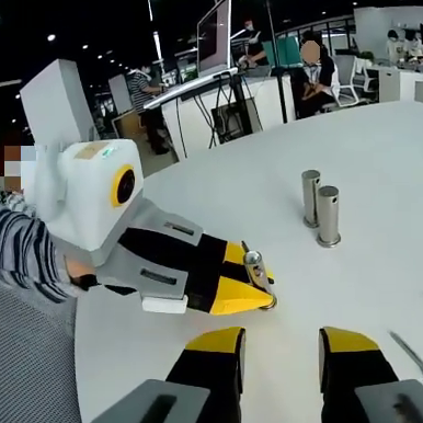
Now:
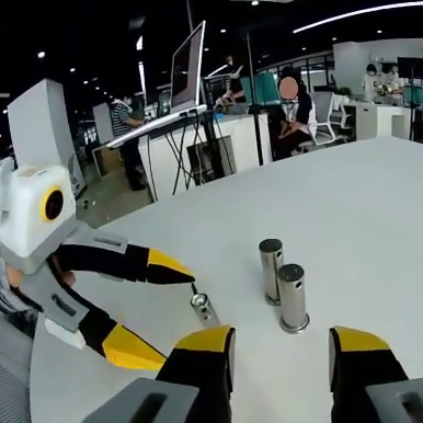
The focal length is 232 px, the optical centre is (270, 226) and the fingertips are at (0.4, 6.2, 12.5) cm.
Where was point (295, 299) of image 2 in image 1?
[331, 213]
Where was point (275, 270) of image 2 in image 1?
[314, 193]
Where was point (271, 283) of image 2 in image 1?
[309, 207]
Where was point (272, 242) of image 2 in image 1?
[311, 172]
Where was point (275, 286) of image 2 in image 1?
[313, 209]
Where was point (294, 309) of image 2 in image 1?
[329, 222]
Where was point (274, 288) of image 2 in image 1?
[312, 212]
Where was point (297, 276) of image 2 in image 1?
[333, 193]
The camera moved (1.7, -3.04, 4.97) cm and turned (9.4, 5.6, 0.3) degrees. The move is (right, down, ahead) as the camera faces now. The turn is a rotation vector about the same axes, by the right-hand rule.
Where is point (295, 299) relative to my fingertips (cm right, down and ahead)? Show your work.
Match in image 1: (331, 213)
Lens distortion: small
With the camera's turn undone = (331, 213) rotated by (-9.4, -5.6, -0.3) degrees = (307, 251)
Parallax in y = 251 - 299 = -48 px
Pixels from centre = 251 - 226 = 25 px
Depth = (focal length * move down - pixels from centre * move ahead) / parallax = (232 * (-3.04) - 25 * 4.97) / (-48) = (-705.28 - 124.25) / (-48) = -829.53 / (-48) = 17.3 cm
Right of the camera ~ 2.0 cm
Down from the camera ~ 5.7 cm
From the fingertips = (right, down, depth) - fingertips = (2.0, 5.7, 17.3) - (0.4, 6.2, 12.5) = (1.6, -0.5, 4.8) cm
If I closed now, would that point be between the fingertips? no
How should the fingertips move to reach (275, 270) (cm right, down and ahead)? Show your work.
Match in image 1: (314, 193)
Lens distortion: small
With the camera's turn undone = (314, 193) rotated by (-9.4, -5.6, -0.3) degrees = (290, 231)
Parallax in y = 231 - 270 = -39 px
Pixels from centre = 231 - 226 = 5 px
Depth = (focal length * move down - pixels from centre * move ahead) / parallax = (232 * (-3.04) - 5 * 4.97) / (-39) = (-705.28 - 24.85) / (-39) = -730.13 / (-39) = 18.7 cm
Right of the camera = (x - centre x) * depth / focal length = (275 - 270) * 18.7 / 232 = 0.4 cm
Down from the camera = (y - centre y) * depth / focal length = (270 - 226) * 18.7 / 232 = 3.5 cm
From the fingertips = (right, down, depth) - fingertips = (0.4, 3.5, 18.7) - (0.4, 6.2, 12.5) = (0.0, -2.7, 6.2) cm
If I closed now, would that point be between the fingertips? no
